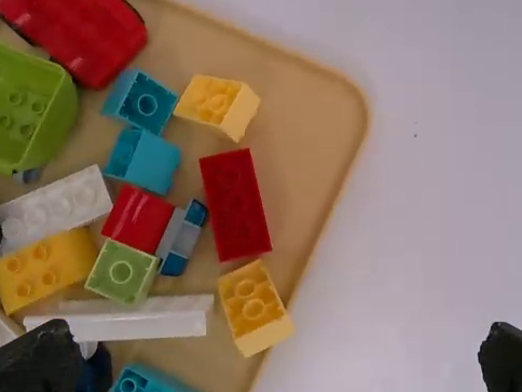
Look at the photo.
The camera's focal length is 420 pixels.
**Question:** How long is the long red block located at (x=234, y=204) in actual size?
**Answer:** 65mm

**Question:** How wide do my fingers need to spread to hold the long red block located at (x=234, y=204)?
**Answer:** 32mm

